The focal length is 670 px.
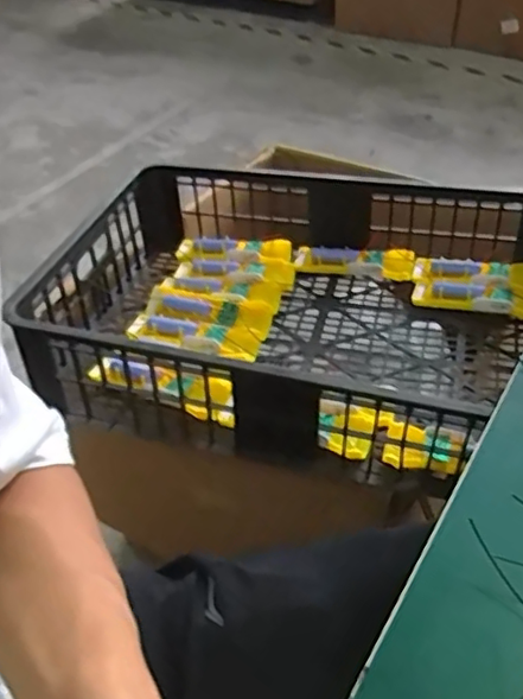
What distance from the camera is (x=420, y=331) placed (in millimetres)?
854

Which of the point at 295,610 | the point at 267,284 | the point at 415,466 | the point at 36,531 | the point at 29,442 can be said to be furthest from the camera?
the point at 267,284

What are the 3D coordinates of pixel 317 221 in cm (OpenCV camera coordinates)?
(7.9, -17.9, 93.3)

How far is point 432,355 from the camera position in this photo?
0.822 meters

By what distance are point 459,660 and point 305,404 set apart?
31.2 cm

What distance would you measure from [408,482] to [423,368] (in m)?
0.181

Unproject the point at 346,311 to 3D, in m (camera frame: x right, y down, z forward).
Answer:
(0.115, -0.051, 0.890)

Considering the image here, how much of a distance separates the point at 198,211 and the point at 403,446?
509 mm

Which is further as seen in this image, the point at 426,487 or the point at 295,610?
the point at 426,487

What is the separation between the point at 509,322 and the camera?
837mm

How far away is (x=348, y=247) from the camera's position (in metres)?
0.941

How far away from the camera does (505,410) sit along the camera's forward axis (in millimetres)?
465

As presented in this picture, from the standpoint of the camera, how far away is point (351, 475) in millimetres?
681

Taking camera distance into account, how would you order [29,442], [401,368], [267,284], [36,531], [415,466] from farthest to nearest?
[267,284], [401,368], [415,466], [29,442], [36,531]

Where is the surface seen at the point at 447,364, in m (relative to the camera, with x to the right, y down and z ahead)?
(0.229, 0.019, 0.813)

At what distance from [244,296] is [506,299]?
33.2cm

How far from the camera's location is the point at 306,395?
0.626m

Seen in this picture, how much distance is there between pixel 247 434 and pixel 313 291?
311 millimetres

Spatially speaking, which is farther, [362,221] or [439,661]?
[362,221]

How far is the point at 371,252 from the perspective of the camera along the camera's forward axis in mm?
921

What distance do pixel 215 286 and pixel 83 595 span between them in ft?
2.114

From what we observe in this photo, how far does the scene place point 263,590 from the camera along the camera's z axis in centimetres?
49.8

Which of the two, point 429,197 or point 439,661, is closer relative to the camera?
point 439,661
